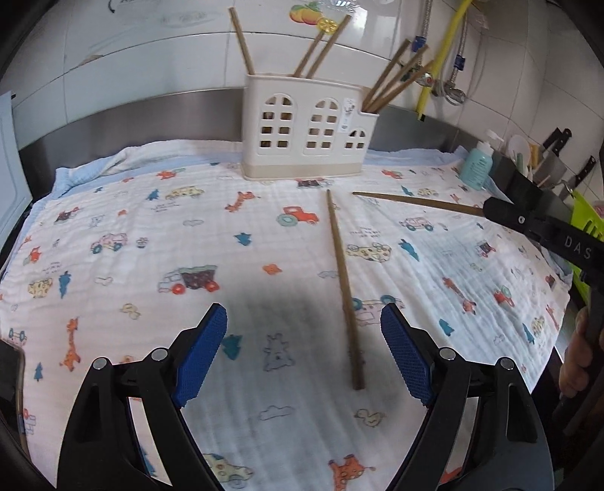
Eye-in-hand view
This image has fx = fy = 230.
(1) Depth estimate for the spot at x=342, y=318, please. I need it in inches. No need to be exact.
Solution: 7 in
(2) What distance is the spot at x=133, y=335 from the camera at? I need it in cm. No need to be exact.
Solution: 13 cm
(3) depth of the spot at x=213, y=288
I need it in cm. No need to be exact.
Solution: 17 cm
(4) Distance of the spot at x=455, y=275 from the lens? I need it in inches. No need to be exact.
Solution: 9 in
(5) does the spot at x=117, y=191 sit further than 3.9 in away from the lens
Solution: yes
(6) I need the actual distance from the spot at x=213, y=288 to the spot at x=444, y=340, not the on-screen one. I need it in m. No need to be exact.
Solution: 0.20 m
